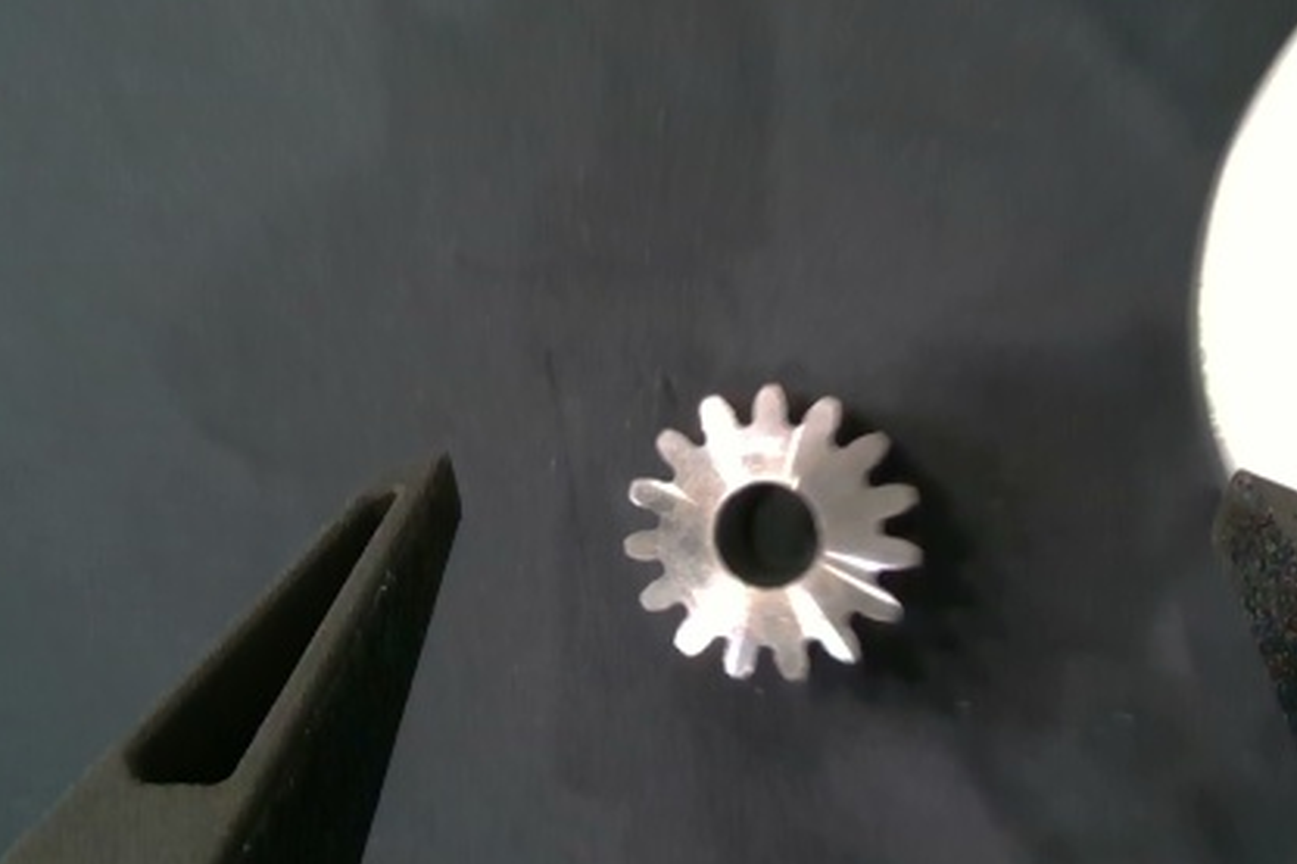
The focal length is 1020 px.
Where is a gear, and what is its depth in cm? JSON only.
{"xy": [771, 606], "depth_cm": 14.7}
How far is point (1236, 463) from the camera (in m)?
0.152
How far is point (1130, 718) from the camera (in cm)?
16.3
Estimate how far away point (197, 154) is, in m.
0.179
